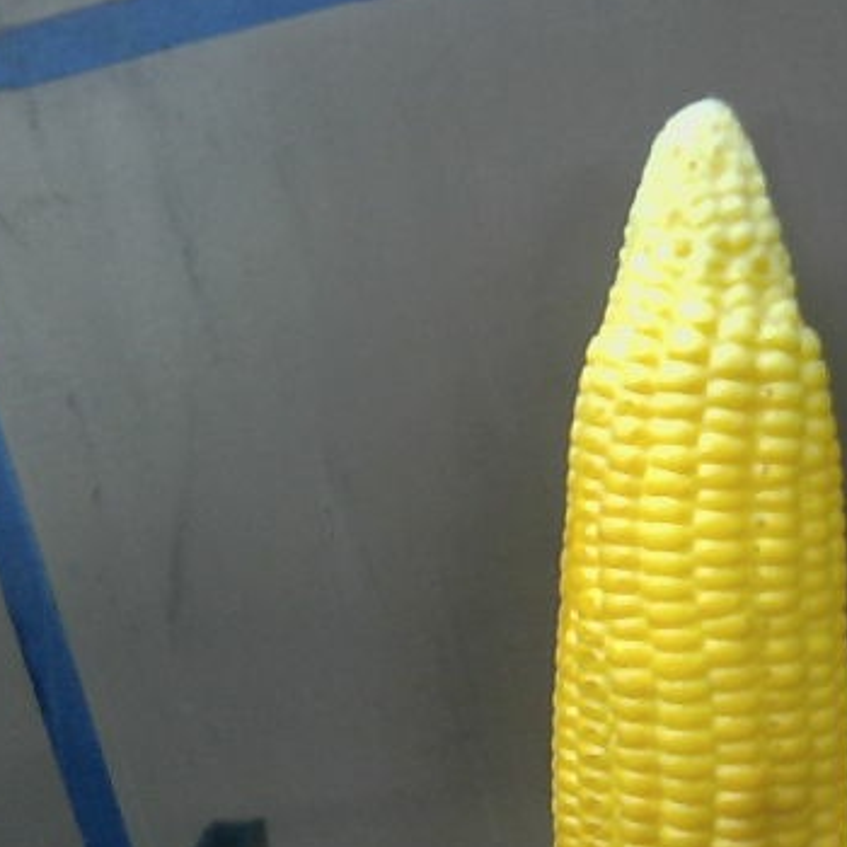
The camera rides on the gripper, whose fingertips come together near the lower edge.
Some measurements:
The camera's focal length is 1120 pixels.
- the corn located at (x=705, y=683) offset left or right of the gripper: right by 1.5 centimeters
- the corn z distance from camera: 16.2 centimeters
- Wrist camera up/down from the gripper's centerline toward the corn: up
